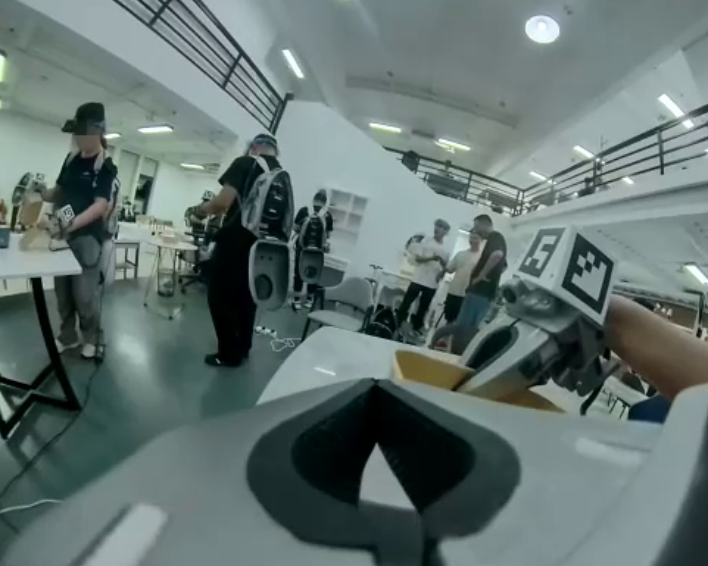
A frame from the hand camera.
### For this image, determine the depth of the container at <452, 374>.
The camera is 19 cm from the container at <452, 374>.

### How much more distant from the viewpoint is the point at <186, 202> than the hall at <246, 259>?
394 cm farther.

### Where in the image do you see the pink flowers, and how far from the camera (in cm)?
I don't see any pink flowers in this image.

